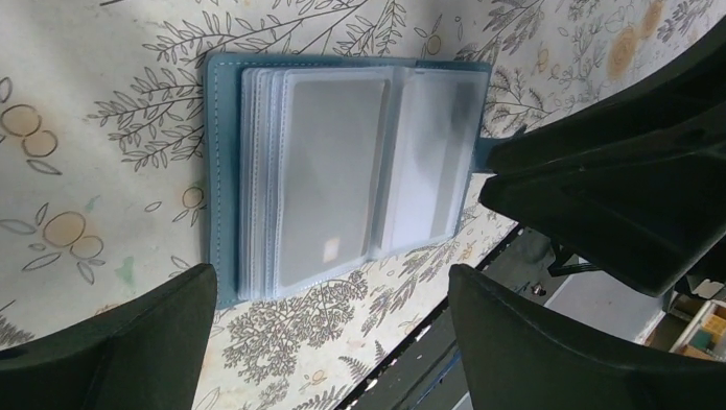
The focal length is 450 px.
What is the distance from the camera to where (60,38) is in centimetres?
12.2

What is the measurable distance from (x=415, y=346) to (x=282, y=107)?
0.699ft

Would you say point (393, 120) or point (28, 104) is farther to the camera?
point (393, 120)

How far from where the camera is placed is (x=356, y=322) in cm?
25.9

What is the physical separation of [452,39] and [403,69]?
4.3cm

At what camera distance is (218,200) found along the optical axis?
6.52 inches

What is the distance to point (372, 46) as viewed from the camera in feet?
0.63

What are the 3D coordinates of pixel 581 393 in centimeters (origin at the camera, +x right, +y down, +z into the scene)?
(3.4, 2.9, 7.1)

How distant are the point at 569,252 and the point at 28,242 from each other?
38.5 cm

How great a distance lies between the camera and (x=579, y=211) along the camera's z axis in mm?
187

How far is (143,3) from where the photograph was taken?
0.13 metres

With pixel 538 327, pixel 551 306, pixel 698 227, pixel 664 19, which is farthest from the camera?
pixel 551 306

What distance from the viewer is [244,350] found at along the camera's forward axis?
21.1cm

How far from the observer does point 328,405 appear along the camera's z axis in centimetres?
27.3

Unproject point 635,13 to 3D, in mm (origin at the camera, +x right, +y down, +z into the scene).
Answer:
(196, -138, 333)

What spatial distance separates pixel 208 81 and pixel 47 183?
0.06m

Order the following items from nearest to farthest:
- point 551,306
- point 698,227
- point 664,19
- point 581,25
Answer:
point 698,227 → point 581,25 → point 664,19 → point 551,306

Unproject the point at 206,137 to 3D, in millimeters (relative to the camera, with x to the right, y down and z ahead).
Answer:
(-56, -24, 157)

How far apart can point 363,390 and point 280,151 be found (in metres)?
0.19

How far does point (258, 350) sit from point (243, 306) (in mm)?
30

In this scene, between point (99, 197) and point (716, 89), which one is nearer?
point (99, 197)

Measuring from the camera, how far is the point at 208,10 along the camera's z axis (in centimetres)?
14.5

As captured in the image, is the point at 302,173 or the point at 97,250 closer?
the point at 97,250
